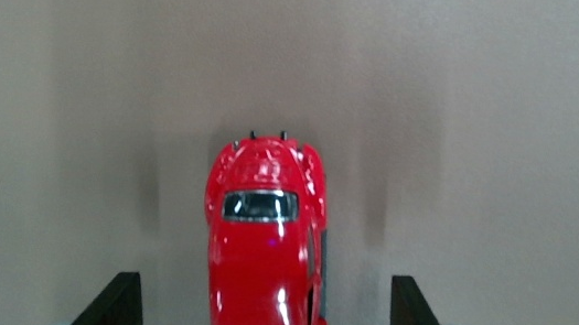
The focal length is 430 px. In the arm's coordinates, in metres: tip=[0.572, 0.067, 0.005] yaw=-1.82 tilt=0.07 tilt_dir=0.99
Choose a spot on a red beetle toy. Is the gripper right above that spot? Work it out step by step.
Red beetle toy: at (266, 260)
Spot straight below the gripper: (270, 284)
Gap right in the image ~ 0.003 m
Gap up in the image ~ 0.022 m
Image right, in the arm's axes = (cos(yaw), sin(yaw)) = (cos(-1.82), sin(-1.82)) = (-0.247, -0.969)
Image up, in the arm's axes = (-sin(yaw), cos(yaw)) = (0.969, -0.247)
Move = gap right * image right + gap up * image up = 0.003 * (-0.247, -0.969) + 0.022 * (0.969, -0.247) = (0.021, -0.008) m
Target = tip + move = (0.572, 0.067) + (0.021, -0.008) = (0.593, 0.059) m
Distance to move = sqrt(0.021**2 + (-0.008)**2) = 0.022 m
Lined up (within 0.02 m)? 0.022 >= 0.02, so no
